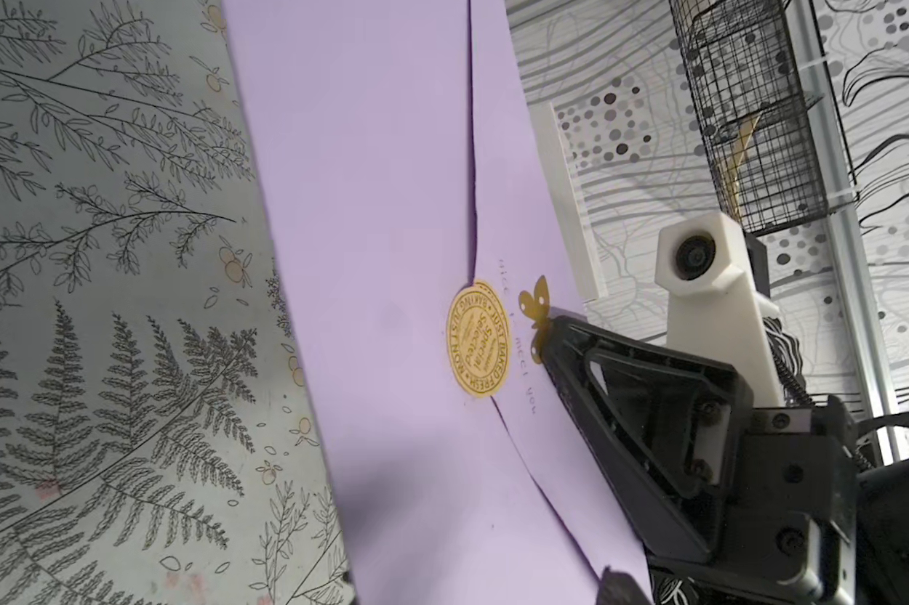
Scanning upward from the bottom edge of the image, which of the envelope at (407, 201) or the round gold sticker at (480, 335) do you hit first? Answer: the round gold sticker
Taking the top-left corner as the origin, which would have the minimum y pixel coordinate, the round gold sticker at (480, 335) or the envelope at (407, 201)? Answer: the envelope
